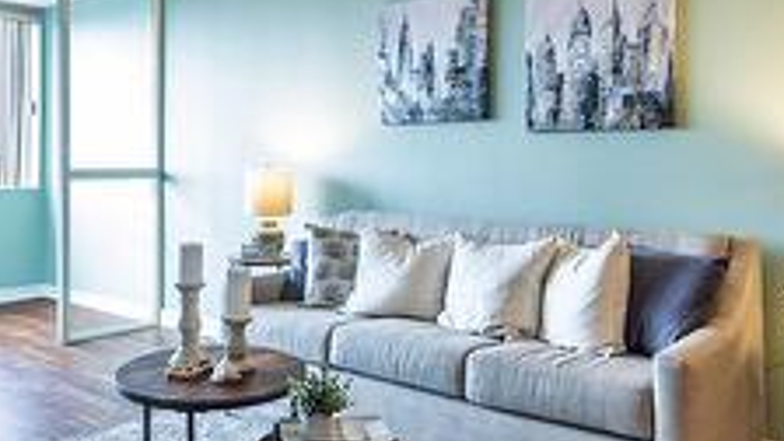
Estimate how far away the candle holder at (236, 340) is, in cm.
242.6
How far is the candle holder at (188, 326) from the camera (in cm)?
243.6
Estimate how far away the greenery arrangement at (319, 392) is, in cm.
208.0
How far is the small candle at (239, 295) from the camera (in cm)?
241.2
